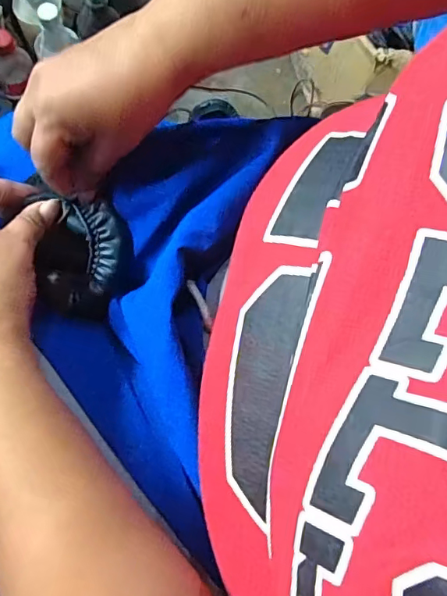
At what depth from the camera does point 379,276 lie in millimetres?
169

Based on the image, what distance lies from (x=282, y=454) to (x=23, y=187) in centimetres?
24.7

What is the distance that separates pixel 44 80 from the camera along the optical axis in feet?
0.866

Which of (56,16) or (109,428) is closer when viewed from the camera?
(109,428)

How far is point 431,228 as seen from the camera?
0.165 meters

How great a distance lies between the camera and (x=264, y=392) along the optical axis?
0.717ft

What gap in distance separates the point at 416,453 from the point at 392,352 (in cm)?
3.0

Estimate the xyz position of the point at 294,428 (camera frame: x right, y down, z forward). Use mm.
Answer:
(22, 42, 169)

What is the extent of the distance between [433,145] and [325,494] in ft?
0.382

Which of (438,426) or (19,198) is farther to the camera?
(19,198)

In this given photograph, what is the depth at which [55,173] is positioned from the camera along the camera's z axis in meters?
0.295

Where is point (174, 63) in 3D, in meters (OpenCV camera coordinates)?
(-0.028, -0.133, 0.265)

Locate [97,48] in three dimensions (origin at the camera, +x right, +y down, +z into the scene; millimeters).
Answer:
(-74, -146, 268)

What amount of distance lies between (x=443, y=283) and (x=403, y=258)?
0.045ft

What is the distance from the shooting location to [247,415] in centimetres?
22.4

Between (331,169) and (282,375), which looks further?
(331,169)

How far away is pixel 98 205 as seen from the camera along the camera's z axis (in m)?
0.333

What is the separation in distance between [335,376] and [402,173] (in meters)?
0.073

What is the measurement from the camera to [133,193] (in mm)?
335

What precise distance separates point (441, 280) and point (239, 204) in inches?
7.02

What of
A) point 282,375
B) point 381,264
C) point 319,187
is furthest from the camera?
point 319,187

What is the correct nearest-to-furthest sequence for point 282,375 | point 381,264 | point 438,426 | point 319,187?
point 438,426 → point 381,264 → point 282,375 → point 319,187

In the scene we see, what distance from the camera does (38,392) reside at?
0.253 meters
